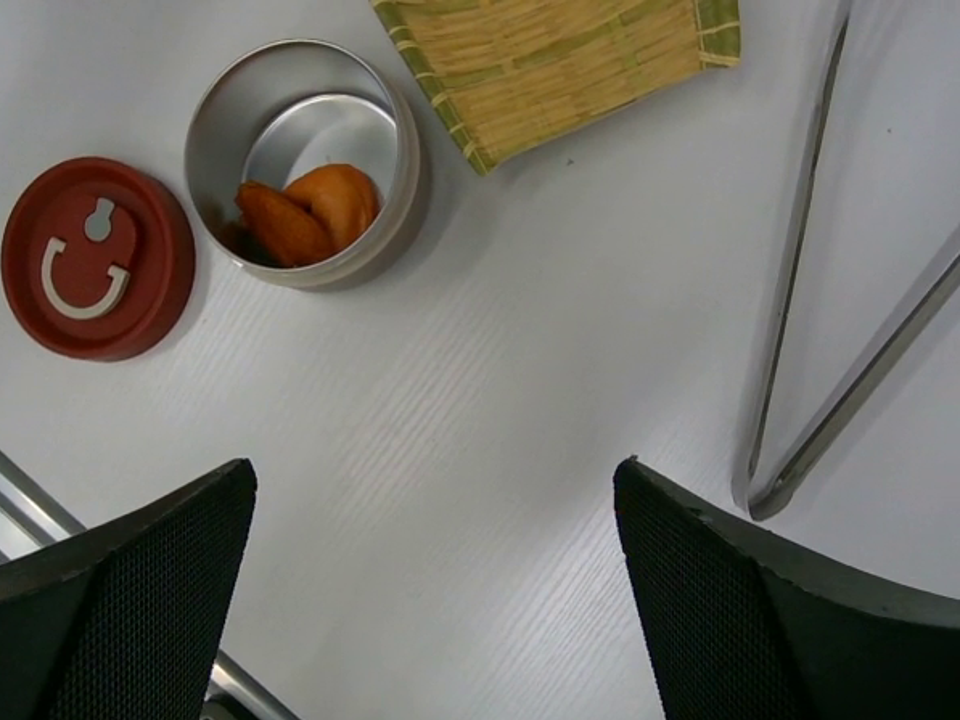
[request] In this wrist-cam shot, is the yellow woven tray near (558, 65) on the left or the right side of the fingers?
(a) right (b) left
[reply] (a)
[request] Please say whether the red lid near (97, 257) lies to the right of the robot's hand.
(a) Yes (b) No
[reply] (b)
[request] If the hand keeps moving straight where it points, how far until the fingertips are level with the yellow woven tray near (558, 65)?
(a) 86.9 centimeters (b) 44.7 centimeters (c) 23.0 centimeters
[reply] (c)
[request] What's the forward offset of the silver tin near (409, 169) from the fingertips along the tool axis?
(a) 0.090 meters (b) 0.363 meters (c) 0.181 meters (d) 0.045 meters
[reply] (c)
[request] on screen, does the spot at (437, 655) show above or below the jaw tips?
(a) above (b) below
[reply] (b)
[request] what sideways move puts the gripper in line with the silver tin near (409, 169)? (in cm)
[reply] left: 1.2 centimeters
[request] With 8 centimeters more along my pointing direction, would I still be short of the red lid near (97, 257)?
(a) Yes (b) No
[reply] (a)
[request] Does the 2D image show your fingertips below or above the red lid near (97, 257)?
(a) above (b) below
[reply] (b)
